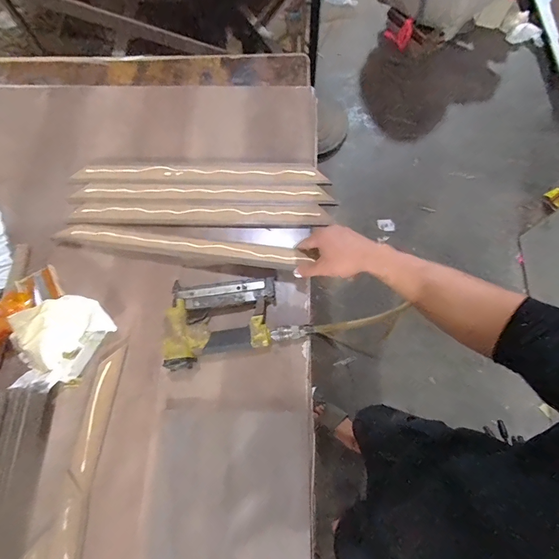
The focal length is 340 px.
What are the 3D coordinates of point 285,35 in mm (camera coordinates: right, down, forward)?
(27, -1191, 1645)

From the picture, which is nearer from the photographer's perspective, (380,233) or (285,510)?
(285,510)

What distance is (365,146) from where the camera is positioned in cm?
178.4

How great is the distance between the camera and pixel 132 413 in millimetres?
565

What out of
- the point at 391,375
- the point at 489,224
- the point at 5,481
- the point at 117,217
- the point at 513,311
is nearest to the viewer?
the point at 513,311

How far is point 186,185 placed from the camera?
26.48 inches

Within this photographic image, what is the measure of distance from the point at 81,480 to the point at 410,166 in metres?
1.763

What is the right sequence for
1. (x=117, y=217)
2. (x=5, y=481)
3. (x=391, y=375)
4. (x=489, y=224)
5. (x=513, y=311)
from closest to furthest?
(x=513, y=311) < (x=5, y=481) < (x=117, y=217) < (x=391, y=375) < (x=489, y=224)

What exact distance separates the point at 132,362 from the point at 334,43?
6.440 ft

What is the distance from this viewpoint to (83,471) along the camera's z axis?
20.74 inches

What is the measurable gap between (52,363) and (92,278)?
0.161 meters

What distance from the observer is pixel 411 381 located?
1.429 meters

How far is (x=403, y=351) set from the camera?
1.422 m

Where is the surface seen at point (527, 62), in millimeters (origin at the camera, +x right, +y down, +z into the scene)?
(1392, -1214, 1892)

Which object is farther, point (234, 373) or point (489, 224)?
point (489, 224)

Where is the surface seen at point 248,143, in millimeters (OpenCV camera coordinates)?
(-69, -302, 748)

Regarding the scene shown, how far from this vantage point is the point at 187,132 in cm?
74.7

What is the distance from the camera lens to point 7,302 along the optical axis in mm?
580

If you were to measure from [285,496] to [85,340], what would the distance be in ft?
1.322

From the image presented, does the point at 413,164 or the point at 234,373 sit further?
the point at 413,164

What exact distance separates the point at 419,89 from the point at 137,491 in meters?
2.190

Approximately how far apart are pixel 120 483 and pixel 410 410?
1.220 meters

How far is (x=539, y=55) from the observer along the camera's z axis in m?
1.867
